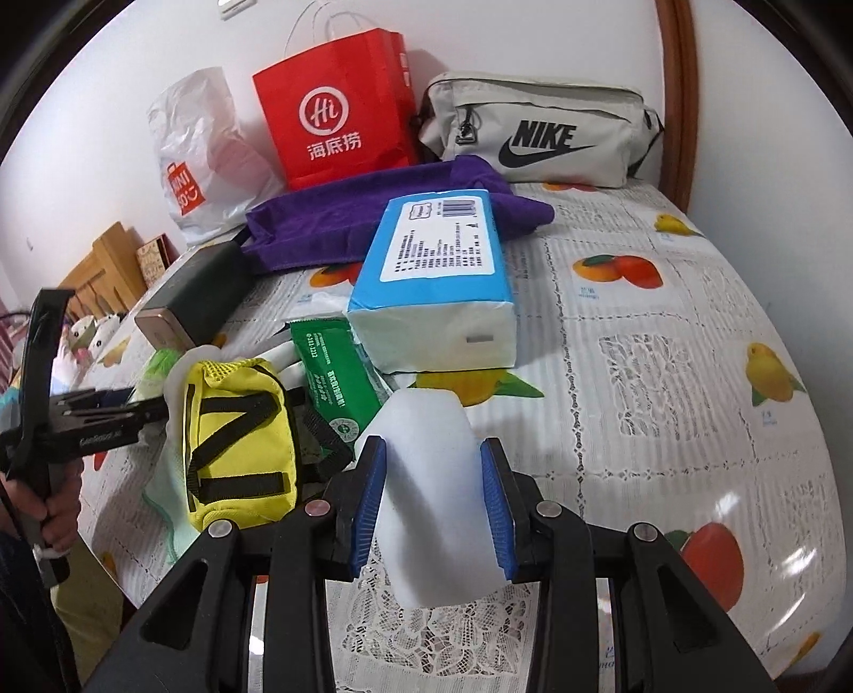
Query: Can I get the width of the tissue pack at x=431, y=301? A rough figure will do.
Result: Roughly 85 mm.
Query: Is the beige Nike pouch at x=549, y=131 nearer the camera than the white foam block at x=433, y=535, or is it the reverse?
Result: The white foam block.
